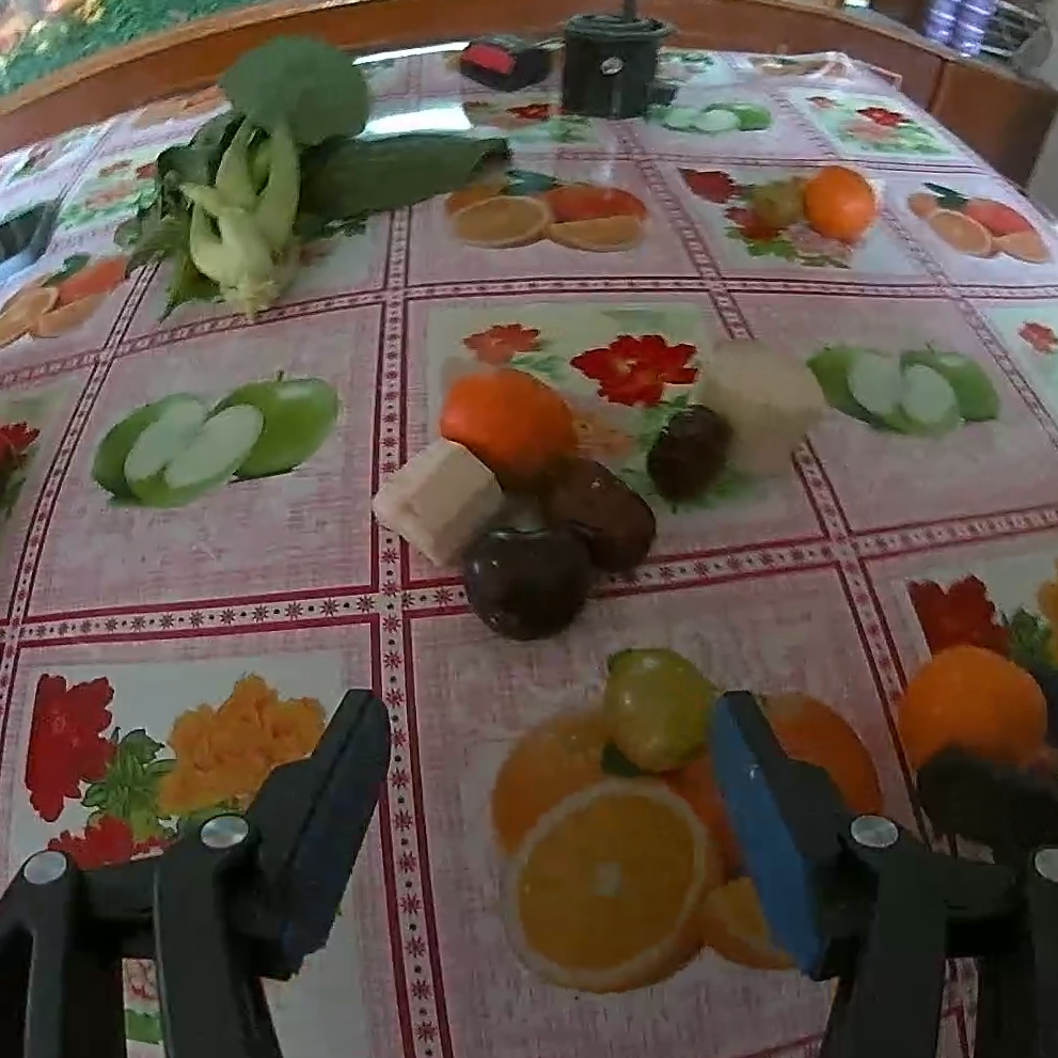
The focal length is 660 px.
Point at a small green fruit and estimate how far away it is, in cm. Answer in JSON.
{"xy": [657, 709], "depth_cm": 13.4}
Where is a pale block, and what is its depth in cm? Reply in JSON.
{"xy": [441, 499], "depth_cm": 14.7}
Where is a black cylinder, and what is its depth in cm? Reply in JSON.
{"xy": [617, 63], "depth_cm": 31.0}
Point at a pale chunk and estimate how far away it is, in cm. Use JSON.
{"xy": [761, 403], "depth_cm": 16.1}
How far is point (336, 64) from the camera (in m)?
0.271
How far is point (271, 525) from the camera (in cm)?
16.9
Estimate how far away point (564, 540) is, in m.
0.144
